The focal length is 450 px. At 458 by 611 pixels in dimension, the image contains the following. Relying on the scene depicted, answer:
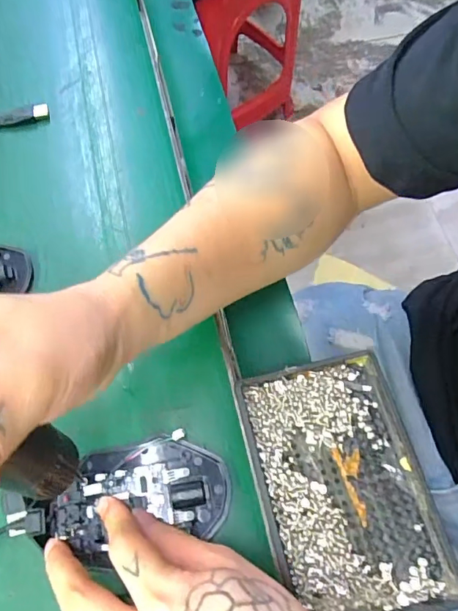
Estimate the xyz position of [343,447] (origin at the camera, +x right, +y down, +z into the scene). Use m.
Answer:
(0.067, 0.085, 0.283)

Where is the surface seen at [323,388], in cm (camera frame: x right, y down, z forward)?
(5.8, 5.2, 29.4)

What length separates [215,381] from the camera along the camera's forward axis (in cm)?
31.6

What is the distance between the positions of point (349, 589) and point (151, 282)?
195 millimetres

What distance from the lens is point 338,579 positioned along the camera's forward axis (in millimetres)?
255

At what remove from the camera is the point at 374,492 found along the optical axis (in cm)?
27.4

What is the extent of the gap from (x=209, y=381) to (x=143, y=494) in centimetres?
8.4

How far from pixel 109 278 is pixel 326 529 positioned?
18.6 cm

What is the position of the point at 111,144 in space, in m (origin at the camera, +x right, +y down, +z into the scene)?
(-0.106, -0.143, 0.392)

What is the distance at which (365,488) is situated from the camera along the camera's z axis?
275 millimetres

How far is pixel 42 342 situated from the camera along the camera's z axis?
0.161 metres

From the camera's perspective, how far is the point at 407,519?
26.9cm

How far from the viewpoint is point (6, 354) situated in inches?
6.00

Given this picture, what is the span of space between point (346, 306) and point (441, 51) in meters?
0.281

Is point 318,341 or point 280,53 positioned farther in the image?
point 280,53

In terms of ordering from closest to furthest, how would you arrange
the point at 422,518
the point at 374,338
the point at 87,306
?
1. the point at 87,306
2. the point at 422,518
3. the point at 374,338

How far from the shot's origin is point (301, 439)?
0.931ft

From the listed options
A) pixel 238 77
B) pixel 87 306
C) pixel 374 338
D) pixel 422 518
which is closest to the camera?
pixel 87 306

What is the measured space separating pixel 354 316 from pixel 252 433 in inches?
9.27

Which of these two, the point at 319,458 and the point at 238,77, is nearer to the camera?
the point at 319,458

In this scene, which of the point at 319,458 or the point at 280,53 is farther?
the point at 280,53

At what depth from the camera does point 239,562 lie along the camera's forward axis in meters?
0.231

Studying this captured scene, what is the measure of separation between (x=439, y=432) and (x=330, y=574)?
188 millimetres
